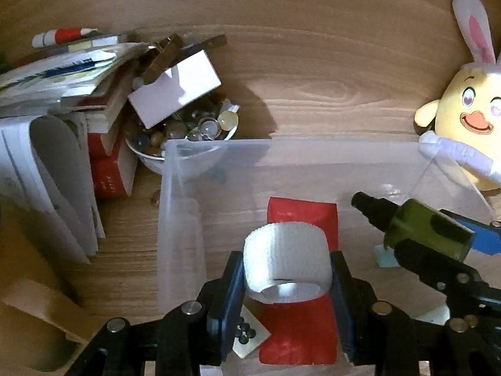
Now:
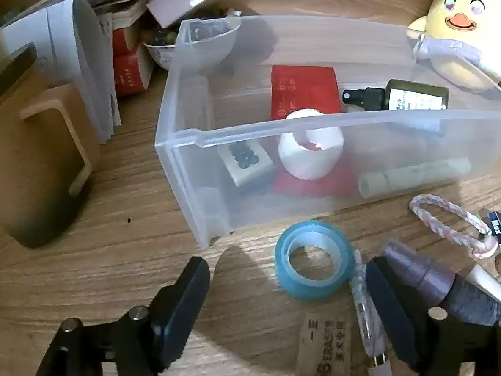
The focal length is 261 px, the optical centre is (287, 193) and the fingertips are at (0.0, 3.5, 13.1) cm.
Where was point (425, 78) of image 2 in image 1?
[427, 178]
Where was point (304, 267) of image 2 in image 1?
out of view
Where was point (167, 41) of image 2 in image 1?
[152, 145]
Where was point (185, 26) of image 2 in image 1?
[172, 149]
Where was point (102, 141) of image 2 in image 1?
[86, 261]
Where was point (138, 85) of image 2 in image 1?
[121, 192]
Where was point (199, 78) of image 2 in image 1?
[189, 202]
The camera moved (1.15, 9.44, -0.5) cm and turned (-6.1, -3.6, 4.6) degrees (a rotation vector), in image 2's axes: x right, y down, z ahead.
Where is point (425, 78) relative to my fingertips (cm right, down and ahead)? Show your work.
In image 1: (427, 178)
Lens distortion: too large to triangulate
Depth ≈ 24.9 cm
Right of the camera ≈ 15.9 cm
Down from the camera ≈ -13.3 cm
Offset = (right, down, depth) − fingertips = (15.9, -13.3, 24.9) − (0.0, 3.5, 13.1) = (15.9, -16.8, 11.8) cm
Between the fingers? no
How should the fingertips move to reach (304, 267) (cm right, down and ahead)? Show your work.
In image 1: out of view, so can't triangulate
Depth ≈ 13.7 cm
Right of the camera = (x − centre x) × depth / focal length = (304 − 287) × 13.7 / 261 = 0.9 cm
Down from the camera = (y − centre y) × depth / focal length = (267 − 193) × 13.7 / 261 = 3.9 cm
Offset = (right, down, depth) − fingertips = (0.9, 3.9, 13.7) − (0.0, 3.5, 13.1) = (0.9, 0.4, 0.6) cm
Between the fingers? yes
